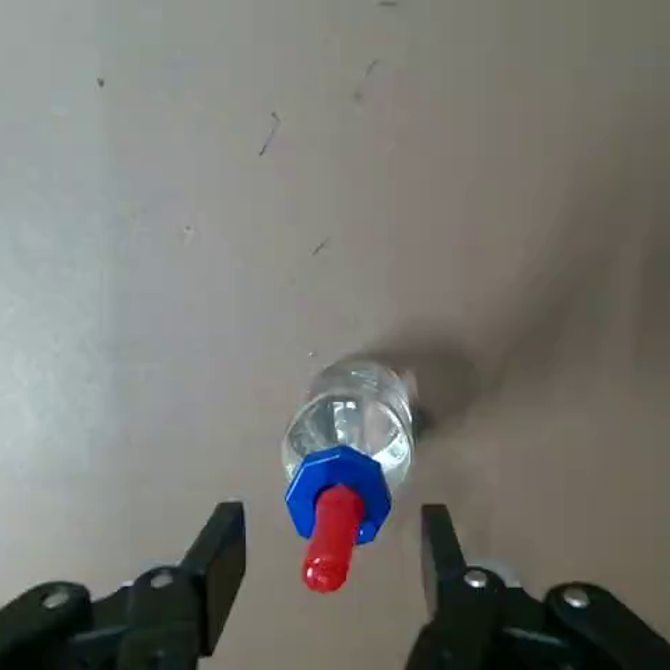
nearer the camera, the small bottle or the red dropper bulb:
The red dropper bulb.
